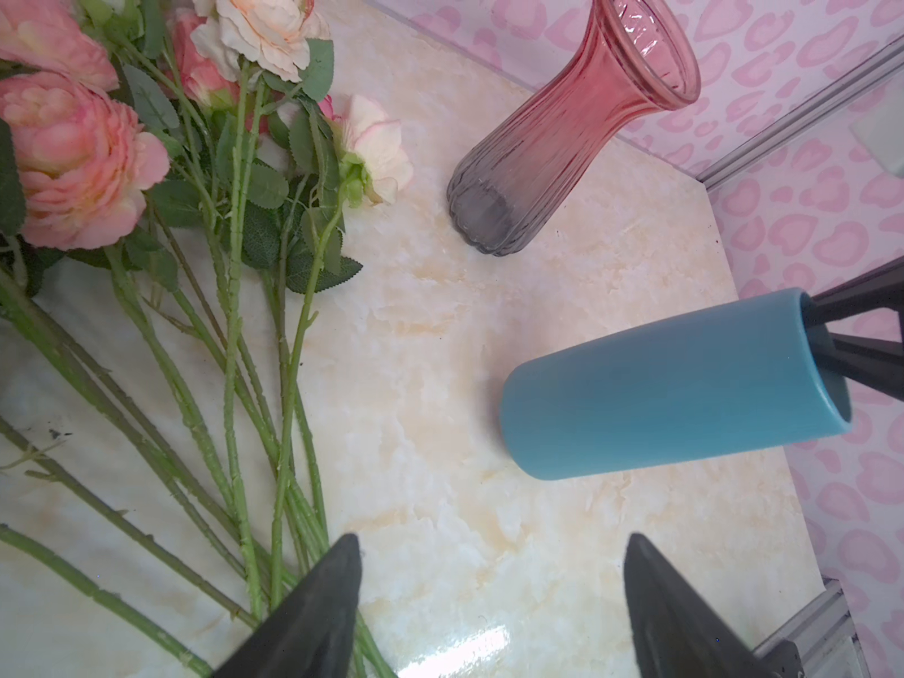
Q: Without moving the pink rose at <87, 156>, would the gripper need to be moved left to get in line with it? Format: JSON
A: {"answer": true}
Q: Taking the vase at <630, 74> as the reference point, is the white rose at <370, 130> to the right or to the left in the picture? Format: JSON
A: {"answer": "left"}
Q: From where the camera sits, is the white rose at <370, 130> farther or closer than the pink rose at <87, 156>? Format: JSON
A: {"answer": "farther"}
